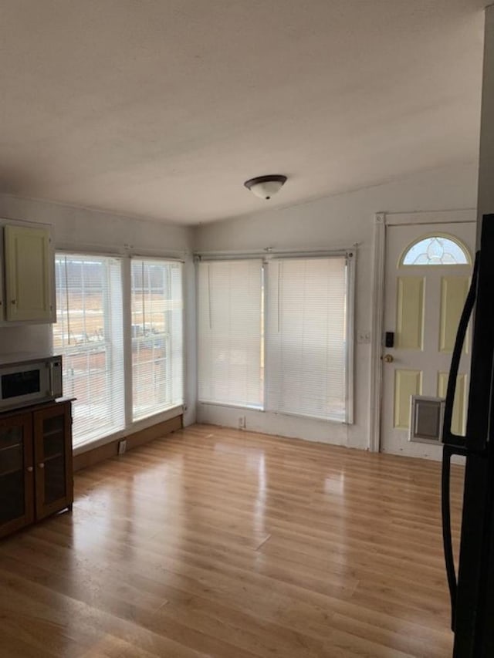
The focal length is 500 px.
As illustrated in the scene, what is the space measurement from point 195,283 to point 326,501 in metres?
2.85

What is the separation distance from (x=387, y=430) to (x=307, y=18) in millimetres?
3766

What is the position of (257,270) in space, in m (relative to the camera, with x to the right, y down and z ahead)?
(0.11, -0.61, 5.21)

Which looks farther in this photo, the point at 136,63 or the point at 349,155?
the point at 349,155

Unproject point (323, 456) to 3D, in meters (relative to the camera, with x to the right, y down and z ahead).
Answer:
(0.70, 1.18, 4.66)

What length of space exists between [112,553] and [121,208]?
9.08 feet

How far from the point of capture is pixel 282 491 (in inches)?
151

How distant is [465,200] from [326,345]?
1.77 m

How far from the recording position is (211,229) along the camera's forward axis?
17.9ft

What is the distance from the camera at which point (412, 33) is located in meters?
1.98

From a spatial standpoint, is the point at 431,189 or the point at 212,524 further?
the point at 431,189

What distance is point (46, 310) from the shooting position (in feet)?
11.3

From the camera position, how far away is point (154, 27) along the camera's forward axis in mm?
1714

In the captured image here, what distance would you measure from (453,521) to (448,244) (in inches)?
90.1

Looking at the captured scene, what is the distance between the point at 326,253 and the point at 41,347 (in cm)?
267

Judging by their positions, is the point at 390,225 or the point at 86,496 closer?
the point at 86,496

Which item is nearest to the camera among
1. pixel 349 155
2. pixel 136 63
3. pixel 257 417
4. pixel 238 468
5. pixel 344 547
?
pixel 136 63

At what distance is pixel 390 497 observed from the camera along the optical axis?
375cm

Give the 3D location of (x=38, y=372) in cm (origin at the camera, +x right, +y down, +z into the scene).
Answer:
(-136, 28, 328)

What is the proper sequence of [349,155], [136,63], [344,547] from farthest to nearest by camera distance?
[349,155], [344,547], [136,63]

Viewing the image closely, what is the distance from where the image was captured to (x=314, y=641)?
2.22 metres

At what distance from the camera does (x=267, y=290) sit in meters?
5.16

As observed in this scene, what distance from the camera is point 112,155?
302 centimetres
